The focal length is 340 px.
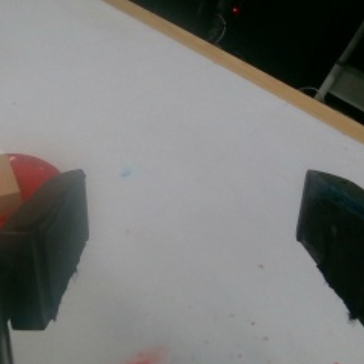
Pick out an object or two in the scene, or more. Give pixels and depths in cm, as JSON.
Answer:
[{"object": "block", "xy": [2, 184], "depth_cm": 19.2}]

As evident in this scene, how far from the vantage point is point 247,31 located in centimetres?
182.1

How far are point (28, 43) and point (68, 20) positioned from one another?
3.85 inches

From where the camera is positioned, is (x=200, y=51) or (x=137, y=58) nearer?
(x=137, y=58)

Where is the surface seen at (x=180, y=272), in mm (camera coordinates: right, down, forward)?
(-1, 61, 227)

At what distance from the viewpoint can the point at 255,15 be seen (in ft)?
5.759

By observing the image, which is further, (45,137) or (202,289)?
(45,137)

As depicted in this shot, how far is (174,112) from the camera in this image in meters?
0.363

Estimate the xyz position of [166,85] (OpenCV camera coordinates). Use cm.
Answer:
(-1.9, -11.6, 40.1)

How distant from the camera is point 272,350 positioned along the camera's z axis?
206 millimetres

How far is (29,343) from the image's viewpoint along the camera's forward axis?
0.173 metres

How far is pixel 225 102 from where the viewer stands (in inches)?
16.02

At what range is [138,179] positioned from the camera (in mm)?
279

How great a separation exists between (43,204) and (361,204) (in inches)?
2.87

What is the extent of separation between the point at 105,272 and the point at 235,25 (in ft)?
6.285

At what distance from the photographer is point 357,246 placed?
78 mm

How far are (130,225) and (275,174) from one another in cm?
16.2

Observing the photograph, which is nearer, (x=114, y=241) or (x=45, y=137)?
(x=114, y=241)
